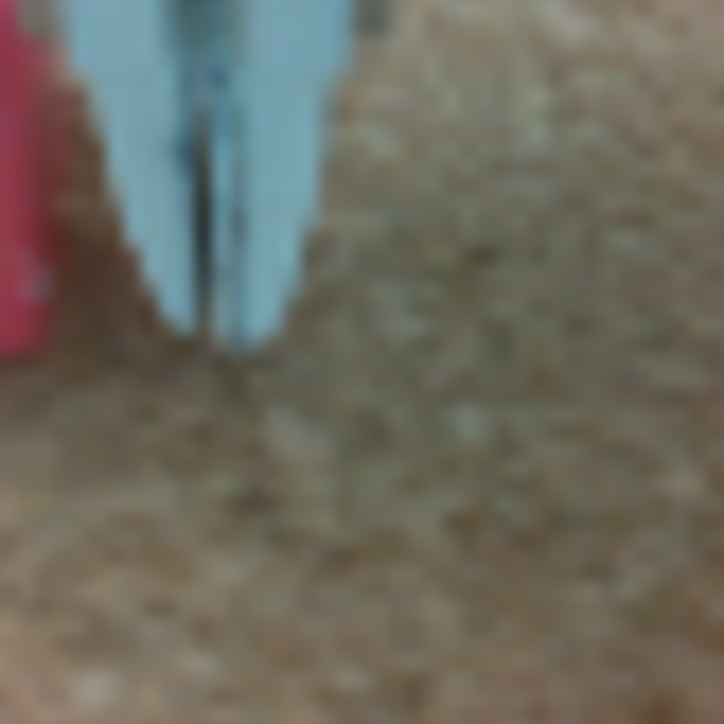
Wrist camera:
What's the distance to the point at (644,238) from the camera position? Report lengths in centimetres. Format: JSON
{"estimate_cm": 20.5}
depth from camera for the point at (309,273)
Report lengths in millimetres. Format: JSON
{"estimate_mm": 197}
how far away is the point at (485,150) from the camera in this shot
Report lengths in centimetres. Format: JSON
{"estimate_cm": 21.0}
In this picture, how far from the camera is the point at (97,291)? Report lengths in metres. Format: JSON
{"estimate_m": 0.194}
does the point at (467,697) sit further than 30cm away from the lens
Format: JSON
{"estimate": false}
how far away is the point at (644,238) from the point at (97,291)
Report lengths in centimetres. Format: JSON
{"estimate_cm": 6.0}
